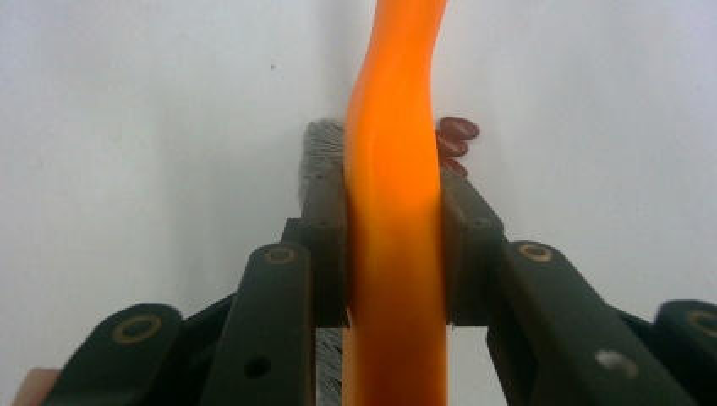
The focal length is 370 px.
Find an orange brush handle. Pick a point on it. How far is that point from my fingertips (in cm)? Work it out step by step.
Where the fingertips would meet: pixel (386, 224), depth ≈ 11.2 cm
Orange brush handle: pixel (394, 337), depth ≈ 7.8 cm
Forward = object depth - fingertip depth = 7.8 - 11.2 = -3.4 cm
Right of the fingertips ≈ -0.1 cm
Down from the fingertips ≈ 2.2 cm
Distance = √(forward² + right² + down²) = √((-3.4)² + (-0.1)² + 2.2²) = 4.1 cm
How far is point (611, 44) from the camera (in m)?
0.158
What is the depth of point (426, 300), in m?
0.079
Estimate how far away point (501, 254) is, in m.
0.073
